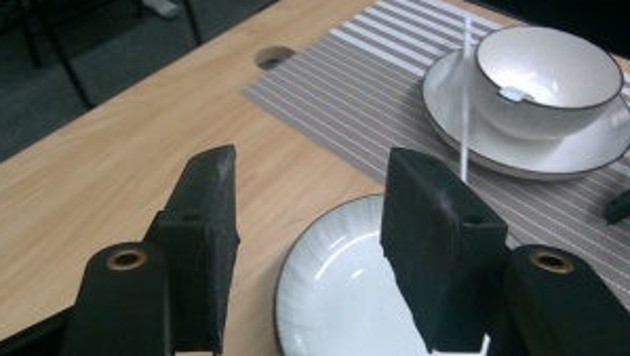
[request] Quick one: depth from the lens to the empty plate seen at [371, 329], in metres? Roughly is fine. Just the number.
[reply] 0.31
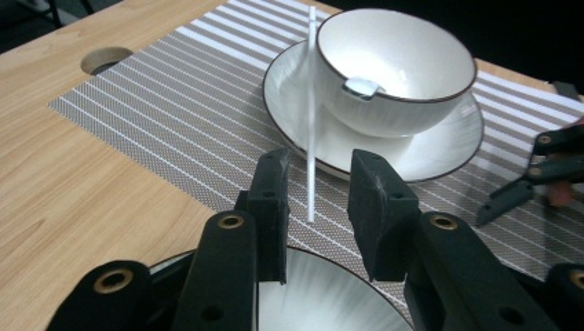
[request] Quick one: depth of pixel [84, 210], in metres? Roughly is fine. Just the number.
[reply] 0.20
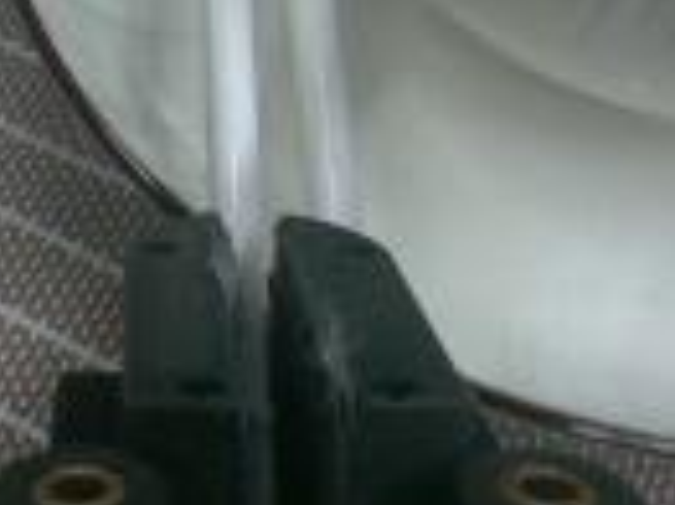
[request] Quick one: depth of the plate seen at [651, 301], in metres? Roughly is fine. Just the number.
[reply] 0.15
